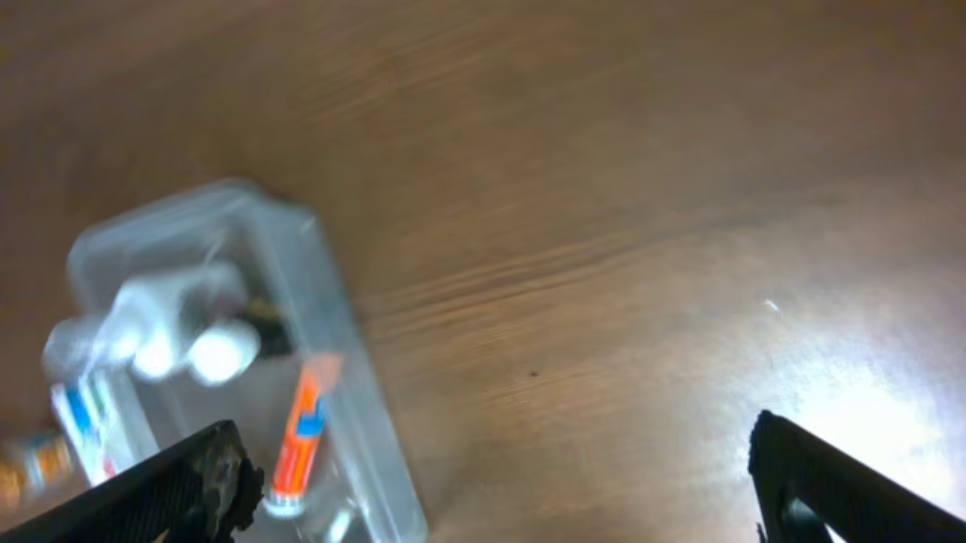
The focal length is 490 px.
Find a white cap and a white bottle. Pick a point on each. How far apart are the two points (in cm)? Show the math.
White cap: at (222, 352), depth ≈ 27.8 cm
White bottle: at (169, 302), depth ≈ 31.2 cm
Gap in the image plane ≈ 5.9 cm
Depth gap = 31.2 - 27.8 = 3.4 cm
Distance = sqrt(gap in the image plane^2 + depth gap^2) = sqrt(5.9^2 + 3.4^2) = 6.8 cm
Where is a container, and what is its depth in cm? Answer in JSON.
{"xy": [219, 223], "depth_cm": 30.4}
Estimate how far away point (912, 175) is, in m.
0.335
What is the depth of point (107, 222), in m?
0.405
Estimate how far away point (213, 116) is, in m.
0.384
